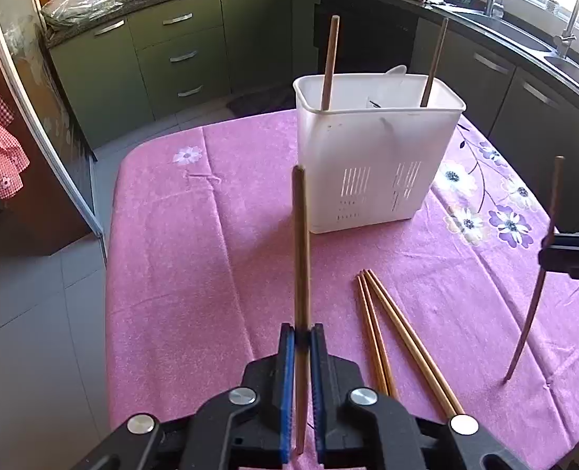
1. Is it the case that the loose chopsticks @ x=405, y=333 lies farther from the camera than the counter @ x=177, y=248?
Nope
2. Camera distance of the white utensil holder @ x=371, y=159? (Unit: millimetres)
Approx. 268 millimetres
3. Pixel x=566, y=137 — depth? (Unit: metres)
Approx. 0.607 metres
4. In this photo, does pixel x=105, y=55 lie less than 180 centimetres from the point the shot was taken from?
Yep
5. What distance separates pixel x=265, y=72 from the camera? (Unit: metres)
Approx. 1.757 metres
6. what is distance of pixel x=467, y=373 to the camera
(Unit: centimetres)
Approx. 25.2 centimetres
